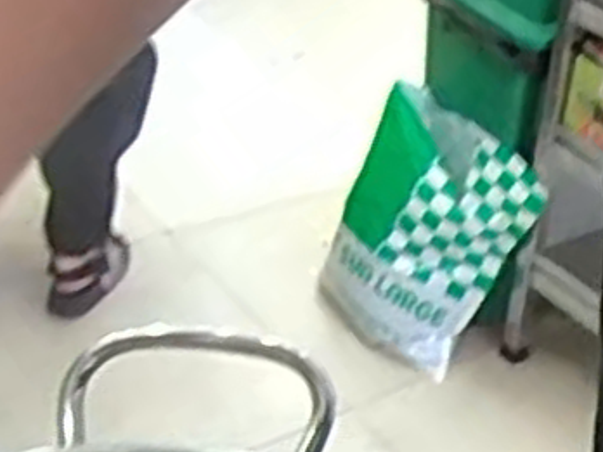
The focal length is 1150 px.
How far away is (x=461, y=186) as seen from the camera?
181.2 centimetres

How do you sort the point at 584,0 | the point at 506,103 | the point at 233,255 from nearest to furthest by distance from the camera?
the point at 584,0
the point at 506,103
the point at 233,255

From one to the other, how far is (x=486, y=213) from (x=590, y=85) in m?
0.282

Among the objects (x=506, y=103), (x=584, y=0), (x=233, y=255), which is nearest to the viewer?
(x=584, y=0)

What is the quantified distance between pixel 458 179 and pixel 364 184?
0.548 ft

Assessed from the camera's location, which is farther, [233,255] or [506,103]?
[233,255]

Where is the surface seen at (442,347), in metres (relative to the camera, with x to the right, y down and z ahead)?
(0.235, 0.202, 1.892)

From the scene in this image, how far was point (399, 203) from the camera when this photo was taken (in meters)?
1.904

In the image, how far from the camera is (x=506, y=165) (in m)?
1.763

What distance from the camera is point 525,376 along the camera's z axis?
1877 mm

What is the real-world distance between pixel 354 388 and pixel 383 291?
170 millimetres

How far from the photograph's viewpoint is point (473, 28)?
1.807m

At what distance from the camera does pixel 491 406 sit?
182.9cm

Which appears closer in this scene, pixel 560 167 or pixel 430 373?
pixel 560 167

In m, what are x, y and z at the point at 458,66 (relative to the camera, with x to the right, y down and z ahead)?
(0.251, -0.256, 1.825)

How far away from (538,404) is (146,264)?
72.4 cm

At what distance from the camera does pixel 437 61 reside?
1850 mm

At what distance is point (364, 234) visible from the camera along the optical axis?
74.97 inches

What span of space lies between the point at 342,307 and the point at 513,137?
0.436 meters

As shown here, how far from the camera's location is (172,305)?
216.4 cm

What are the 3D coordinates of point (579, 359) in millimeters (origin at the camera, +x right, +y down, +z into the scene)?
(465, 224, 1884)

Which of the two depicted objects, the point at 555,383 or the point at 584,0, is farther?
the point at 555,383

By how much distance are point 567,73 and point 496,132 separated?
180 mm
